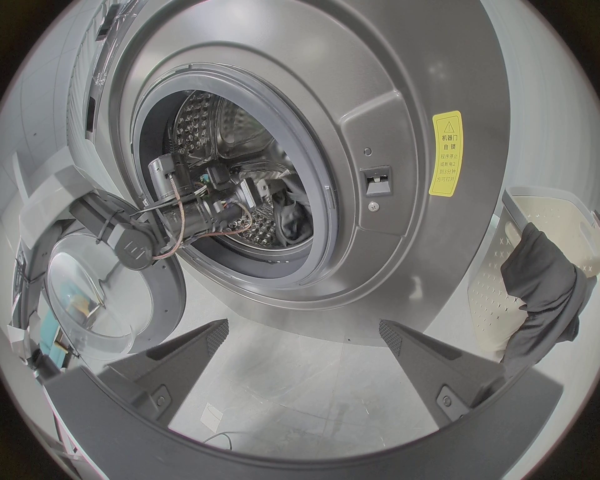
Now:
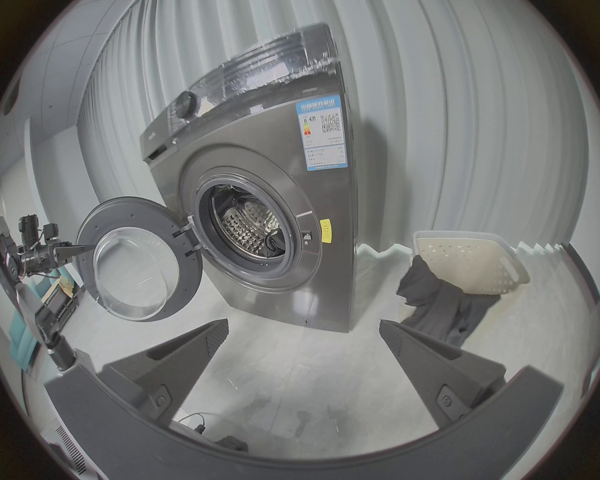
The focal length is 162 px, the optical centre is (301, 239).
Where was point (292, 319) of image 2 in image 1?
[328, 334]
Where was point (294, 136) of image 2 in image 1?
out of view
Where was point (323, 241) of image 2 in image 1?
[434, 192]
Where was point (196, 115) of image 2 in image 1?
out of view
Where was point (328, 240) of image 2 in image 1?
[449, 187]
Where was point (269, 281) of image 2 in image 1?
[287, 291]
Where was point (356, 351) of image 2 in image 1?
hidden
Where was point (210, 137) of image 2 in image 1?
out of view
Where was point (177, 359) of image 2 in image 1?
on the gripper
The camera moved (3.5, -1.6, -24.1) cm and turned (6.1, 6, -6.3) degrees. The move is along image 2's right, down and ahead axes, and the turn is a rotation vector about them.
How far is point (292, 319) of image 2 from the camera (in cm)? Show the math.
In image 1: (328, 334)
Lens distortion: too large to triangulate
Depth ≈ 61.5 cm
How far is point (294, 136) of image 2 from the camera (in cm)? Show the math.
In image 1: out of view, so can't triangulate
Depth ≈ 23.7 cm
